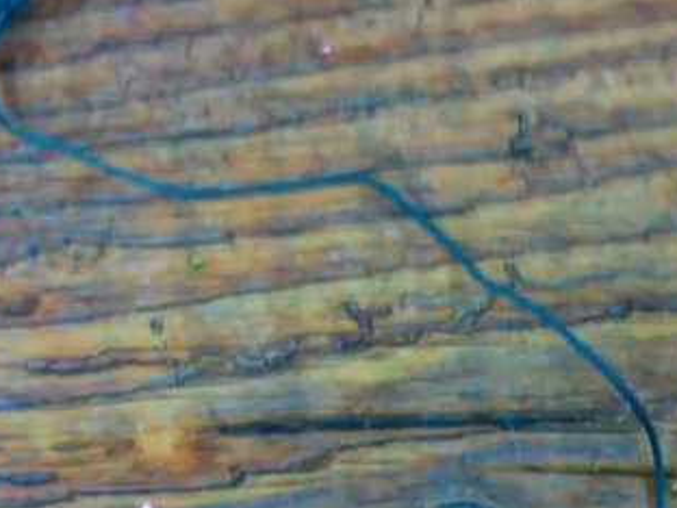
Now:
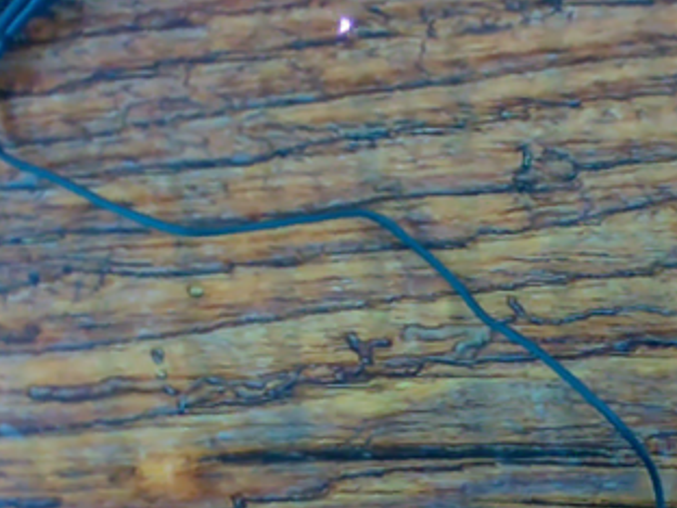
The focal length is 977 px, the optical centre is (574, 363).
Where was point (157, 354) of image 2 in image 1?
[156, 326]
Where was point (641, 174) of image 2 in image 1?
[634, 142]
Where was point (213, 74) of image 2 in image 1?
[215, 46]
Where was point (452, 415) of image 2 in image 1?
[451, 384]
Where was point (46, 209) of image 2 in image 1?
[47, 181]
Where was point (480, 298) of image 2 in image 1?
[479, 266]
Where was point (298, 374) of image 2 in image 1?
[298, 344]
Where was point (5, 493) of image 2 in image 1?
[0, 469]
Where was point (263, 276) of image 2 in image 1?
[264, 246]
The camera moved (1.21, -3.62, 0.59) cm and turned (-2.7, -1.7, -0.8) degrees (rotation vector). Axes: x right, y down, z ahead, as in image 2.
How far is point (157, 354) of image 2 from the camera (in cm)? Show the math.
Same point in image 1: (156, 326)
Lens distortion: small
Corrected for the turn = (156, 326) rotated by (2.7, 1.7, 0.8) degrees = (190, 275)
Parallax in y = 275 - 354 = -79 px
Pixels from centre = 275 - 363 = -88 px
Depth = (focal length * move down - pixels from centre * move ahead) / parallax = (977 * (-3.62) - (-88) * 0.59) / (-79) = (-3536.74 - (-51.92)) / (-79) = -3484.82 / (-79) = 44.1 cm
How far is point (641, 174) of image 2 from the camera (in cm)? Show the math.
Same point in image 1: (634, 142)
Lens distortion: small
Corrected for the turn = (634, 142) rotated by (2.7, 1.7, 0.8) degrees = (668, 94)
Parallax in y = 94 - 174 = -80 px
Pixels from centre = 94 - 363 = -269 px
Depth = (focal length * move down - pixels from centre * move ahead) / parallax = (977 * (-3.62) - (-269) * 0.59) / (-80) = (-3536.74 - (-158.71)) / (-80) = -3378.03 / (-80) = 42.2 cm
